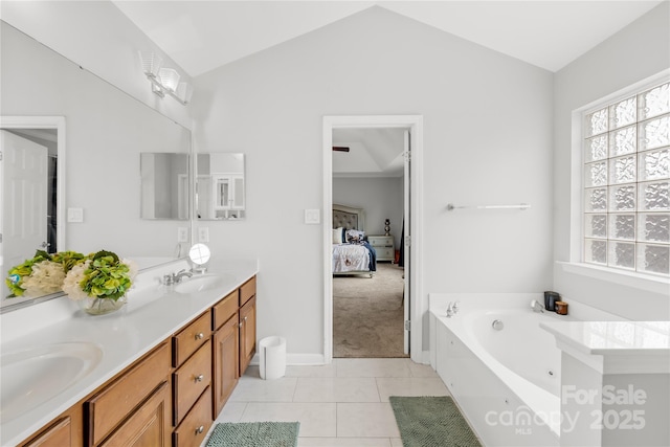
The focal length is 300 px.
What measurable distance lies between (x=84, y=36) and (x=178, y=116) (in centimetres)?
83

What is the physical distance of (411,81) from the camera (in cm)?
243

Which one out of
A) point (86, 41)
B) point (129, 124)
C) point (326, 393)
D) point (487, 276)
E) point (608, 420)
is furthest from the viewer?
point (487, 276)

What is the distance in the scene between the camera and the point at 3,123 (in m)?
1.04

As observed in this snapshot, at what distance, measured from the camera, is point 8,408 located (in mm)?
732

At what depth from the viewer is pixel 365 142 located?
20.5ft

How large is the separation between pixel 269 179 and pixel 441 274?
1.62 m

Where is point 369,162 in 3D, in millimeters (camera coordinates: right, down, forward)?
(802, -1432, 7047)

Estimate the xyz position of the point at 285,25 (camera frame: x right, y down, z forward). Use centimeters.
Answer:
(-38, -150, 226)

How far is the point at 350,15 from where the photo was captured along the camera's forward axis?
2420mm

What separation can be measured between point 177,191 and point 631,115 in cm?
314

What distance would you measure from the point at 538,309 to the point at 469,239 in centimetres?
77

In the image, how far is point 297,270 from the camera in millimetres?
2477

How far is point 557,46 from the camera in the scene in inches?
85.6

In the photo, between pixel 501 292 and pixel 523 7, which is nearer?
pixel 523 7

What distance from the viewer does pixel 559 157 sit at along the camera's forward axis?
7.85 feet

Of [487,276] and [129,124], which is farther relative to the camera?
[487,276]

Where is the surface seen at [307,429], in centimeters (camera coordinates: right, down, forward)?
(-16, 120, 173)

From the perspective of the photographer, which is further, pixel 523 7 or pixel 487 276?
pixel 487 276

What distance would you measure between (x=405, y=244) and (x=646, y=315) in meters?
1.52

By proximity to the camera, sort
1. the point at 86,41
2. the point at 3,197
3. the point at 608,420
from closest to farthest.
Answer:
1. the point at 608,420
2. the point at 3,197
3. the point at 86,41

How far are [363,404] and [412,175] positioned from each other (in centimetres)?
173

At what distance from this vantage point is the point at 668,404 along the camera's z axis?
2.56 feet
